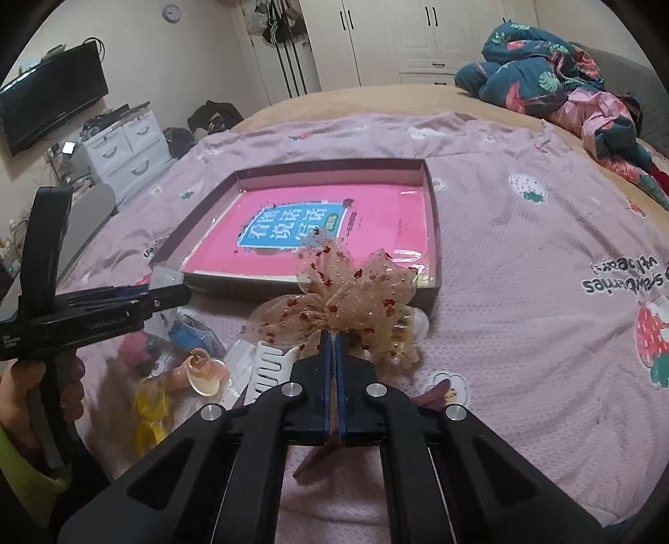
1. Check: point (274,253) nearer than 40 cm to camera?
Yes.
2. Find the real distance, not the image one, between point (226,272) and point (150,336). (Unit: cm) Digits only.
11.0
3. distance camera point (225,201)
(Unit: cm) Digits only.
37.2
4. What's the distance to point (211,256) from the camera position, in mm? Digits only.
292
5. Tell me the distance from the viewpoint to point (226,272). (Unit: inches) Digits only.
10.5
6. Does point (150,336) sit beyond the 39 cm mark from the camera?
No.
